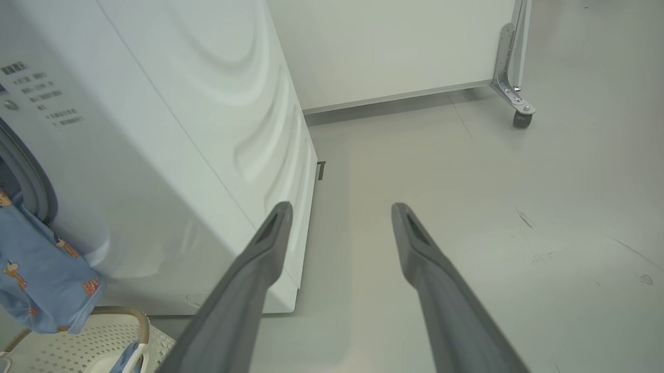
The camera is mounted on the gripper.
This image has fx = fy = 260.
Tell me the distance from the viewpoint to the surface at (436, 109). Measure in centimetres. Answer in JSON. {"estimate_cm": 82.7}
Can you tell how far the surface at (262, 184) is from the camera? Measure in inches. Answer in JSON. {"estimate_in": 15.0}
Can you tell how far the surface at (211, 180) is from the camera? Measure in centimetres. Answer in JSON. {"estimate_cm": 26.9}
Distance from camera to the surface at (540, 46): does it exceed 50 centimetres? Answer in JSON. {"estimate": true}
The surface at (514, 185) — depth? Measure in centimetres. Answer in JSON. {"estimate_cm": 54.7}
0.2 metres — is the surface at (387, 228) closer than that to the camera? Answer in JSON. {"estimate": false}
